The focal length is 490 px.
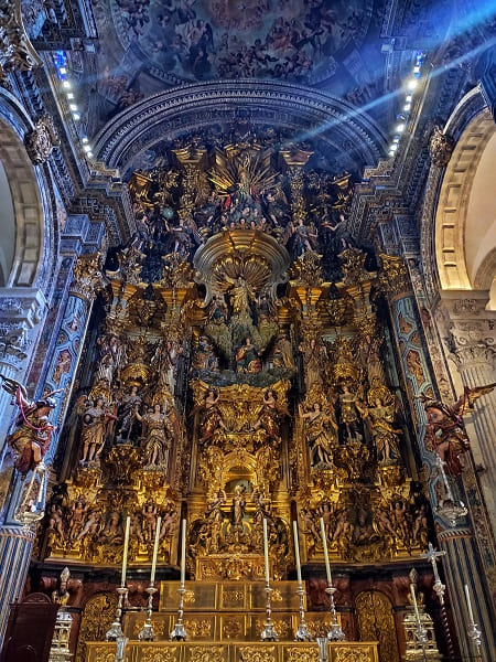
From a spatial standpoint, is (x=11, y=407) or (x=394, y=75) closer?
(x=11, y=407)

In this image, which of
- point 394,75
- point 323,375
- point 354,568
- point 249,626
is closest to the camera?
point 249,626

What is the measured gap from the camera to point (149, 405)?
34.9ft

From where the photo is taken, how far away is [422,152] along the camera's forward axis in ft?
35.3

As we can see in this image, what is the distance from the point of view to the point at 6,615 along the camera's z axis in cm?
685

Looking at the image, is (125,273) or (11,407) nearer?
(11,407)

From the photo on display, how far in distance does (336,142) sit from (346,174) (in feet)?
3.99

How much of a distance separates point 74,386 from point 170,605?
472 cm

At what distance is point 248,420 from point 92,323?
447cm

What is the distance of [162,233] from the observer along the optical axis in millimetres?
14312

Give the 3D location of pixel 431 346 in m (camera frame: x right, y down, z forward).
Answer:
(3.55, 0.31, 9.51)

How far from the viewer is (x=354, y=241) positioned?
13.5 m

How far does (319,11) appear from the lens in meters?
15.8

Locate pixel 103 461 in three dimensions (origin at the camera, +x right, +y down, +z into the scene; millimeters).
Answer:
(-2898, 2612, 9836)

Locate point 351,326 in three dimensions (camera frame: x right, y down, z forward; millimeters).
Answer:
(2589, -125, 12359)

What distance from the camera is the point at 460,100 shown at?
9.17 m

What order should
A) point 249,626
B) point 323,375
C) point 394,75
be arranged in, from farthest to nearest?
point 394,75 > point 323,375 > point 249,626

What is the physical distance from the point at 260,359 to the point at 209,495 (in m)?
3.69

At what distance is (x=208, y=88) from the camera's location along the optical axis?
16.0 m

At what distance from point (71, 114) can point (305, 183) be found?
24.1 feet

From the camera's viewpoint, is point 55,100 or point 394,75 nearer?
point 55,100

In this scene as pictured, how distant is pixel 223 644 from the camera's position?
6.04m

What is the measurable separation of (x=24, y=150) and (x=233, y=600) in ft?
29.2
